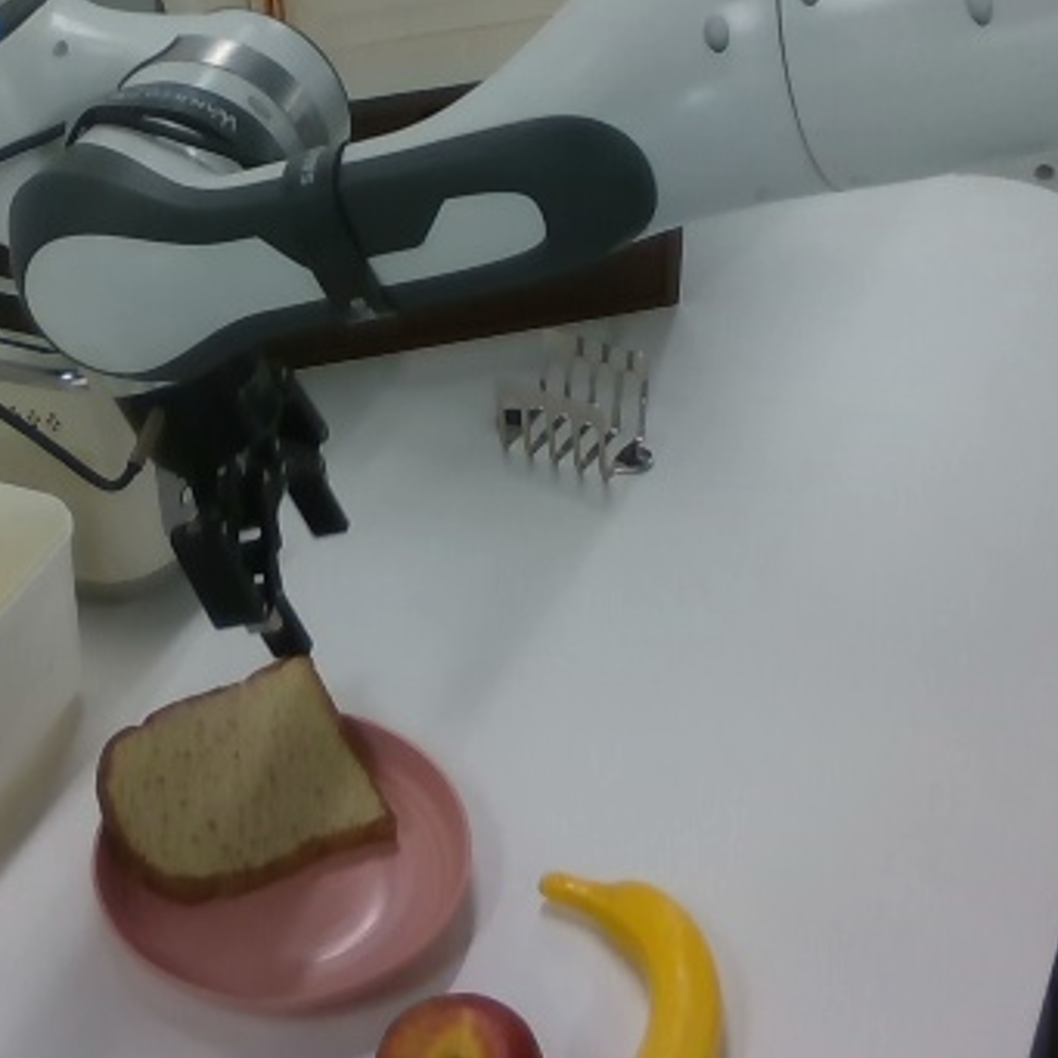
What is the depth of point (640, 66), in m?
0.632
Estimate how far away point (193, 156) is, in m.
0.720
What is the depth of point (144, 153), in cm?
71.8
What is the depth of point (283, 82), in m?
0.769
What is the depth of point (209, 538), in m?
0.879
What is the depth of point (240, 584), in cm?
88.7
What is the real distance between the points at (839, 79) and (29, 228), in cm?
29.8
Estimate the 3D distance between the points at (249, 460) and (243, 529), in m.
0.034
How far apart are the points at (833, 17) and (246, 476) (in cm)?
40.4
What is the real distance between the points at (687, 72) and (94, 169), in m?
0.222
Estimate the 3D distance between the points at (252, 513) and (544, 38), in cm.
33.6
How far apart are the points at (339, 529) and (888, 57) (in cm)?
48.1
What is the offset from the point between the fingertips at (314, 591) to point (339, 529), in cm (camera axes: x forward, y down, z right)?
3.0, -2.9, 1.4
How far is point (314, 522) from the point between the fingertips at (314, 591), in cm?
4.5
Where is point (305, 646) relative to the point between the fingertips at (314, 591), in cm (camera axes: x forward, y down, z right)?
-4.6, 2.1, -0.6
